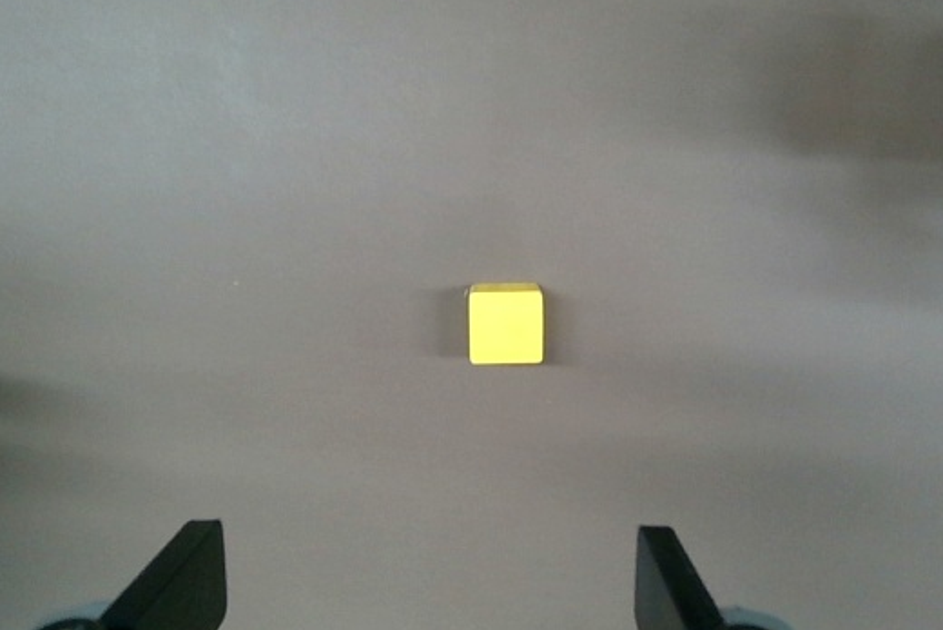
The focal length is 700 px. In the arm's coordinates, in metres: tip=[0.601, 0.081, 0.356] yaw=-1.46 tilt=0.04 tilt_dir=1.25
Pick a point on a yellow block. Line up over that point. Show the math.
Yellow block: pixel (505, 311)
Where the gripper would land: (480, 331)
Error right in the image ≈ 0.017 m
Error up in the image ≈ 0.013 m
Image right, in the arm's axes = (cos(yaw), sin(yaw)) = (cos(-1.46), sin(-1.46)) = (0.111, -0.994)
Image up, in the arm's axes = (-sin(yaw), cos(yaw)) = (0.994, 0.111)
Move = error right × image right + error up × image up = 0.017 × (0.111, -0.994) + 0.013 × (0.994, 0.111) = (0.015, -0.015) m
Target = tip + move = (0.601, 0.081) + (0.015, -0.015) = (0.616, 0.066) m
Length of the move = √(0.015² + (-0.015)²) = 0.021 m
Lined up already (within 0.02 m)? 0.021 ≥ 0.02, so no
